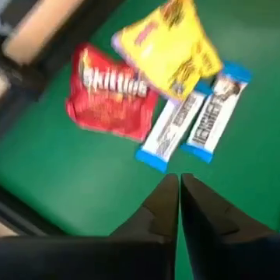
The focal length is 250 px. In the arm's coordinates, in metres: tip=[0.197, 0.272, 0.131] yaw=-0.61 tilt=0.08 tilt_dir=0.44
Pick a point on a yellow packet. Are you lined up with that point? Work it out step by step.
Yellow packet: pixel (168, 47)
Going straight down, the gripper lands at: (164, 124)
Gap right in the picture ≈ 0.002 m
Gap up in the picture ≈ 0.066 m
Picture right, in the arm's axes = (cos(yaw), sin(yaw)) = (cos(-0.61), sin(-0.61)) = (0.820, -0.573)
Picture up, in the arm's axes = (-sin(yaw), cos(yaw)) = (0.573, 0.820)
Move = gap right × picture right + gap up × picture up = 0.002 × (0.820, -0.573) + 0.066 × (0.573, 0.820) = (0.039, 0.053) m
New position = tip + move = (0.197, 0.272) + (0.039, 0.053) = (0.236, 0.325) m
Length of the move = √(0.039² + 0.053²) = 0.066 m
Lined up (within 0.02 m)? 0.066 ≥ 0.02, so no
